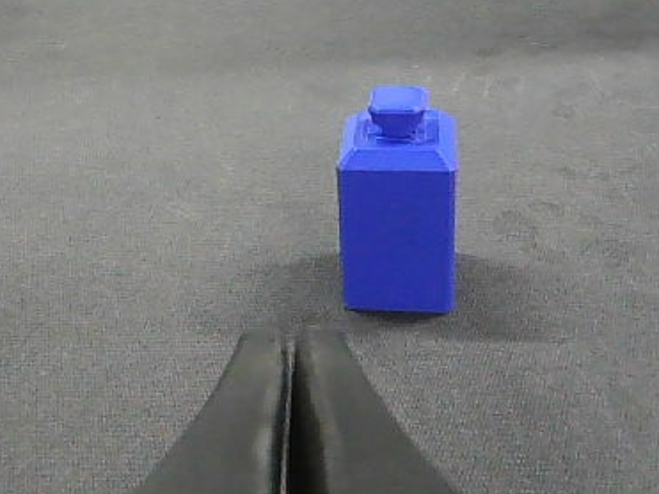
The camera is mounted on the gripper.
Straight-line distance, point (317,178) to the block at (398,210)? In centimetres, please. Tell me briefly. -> Looks like 13.3 centimeters.
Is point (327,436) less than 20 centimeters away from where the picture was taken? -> yes
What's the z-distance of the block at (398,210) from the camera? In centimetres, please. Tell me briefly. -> Estimated at 34.1 centimeters.
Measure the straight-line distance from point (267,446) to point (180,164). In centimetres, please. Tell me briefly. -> About 41.1 centimeters.
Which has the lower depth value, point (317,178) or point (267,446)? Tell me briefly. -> Looks like point (267,446).
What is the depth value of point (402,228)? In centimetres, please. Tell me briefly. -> About 34.6 centimeters.
